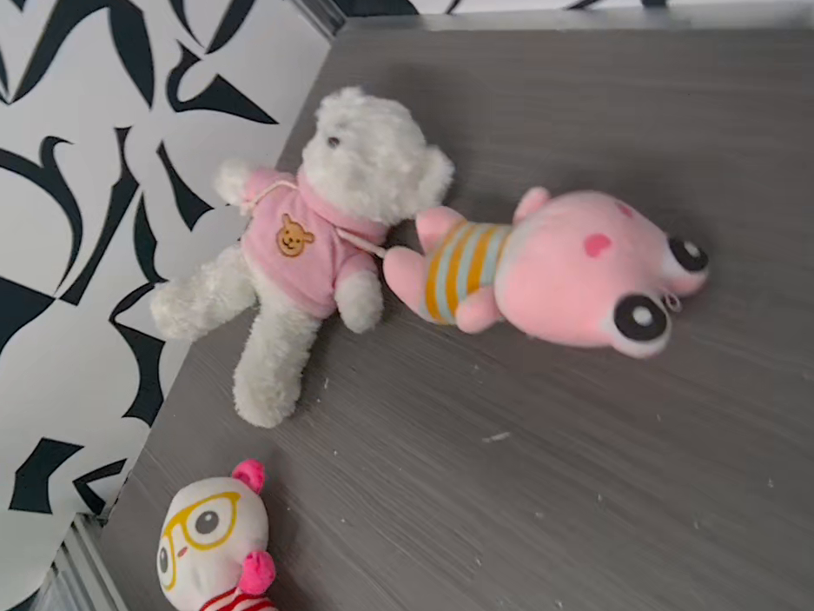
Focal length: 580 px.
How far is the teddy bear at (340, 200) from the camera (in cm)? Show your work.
Actual span ≈ 26.0 cm
Endpoints: (223, 323), (415, 123)
Apparent span = √((415 − 223)² + (323 − 123)²) = 277 px
Distance = focal length × actual span ÷ apparent span = 580 × 26.0 ÷ 277 = 54.4 cm
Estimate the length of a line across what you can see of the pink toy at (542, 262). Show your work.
Actual span ≈ 19.3 cm
Endpoints: (424, 245), (701, 287)
Apparent span = √((701 − 424)² + (287 − 245)²) = 280 px
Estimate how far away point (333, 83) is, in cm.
74.1
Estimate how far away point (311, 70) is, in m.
0.82
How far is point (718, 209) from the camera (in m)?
0.40
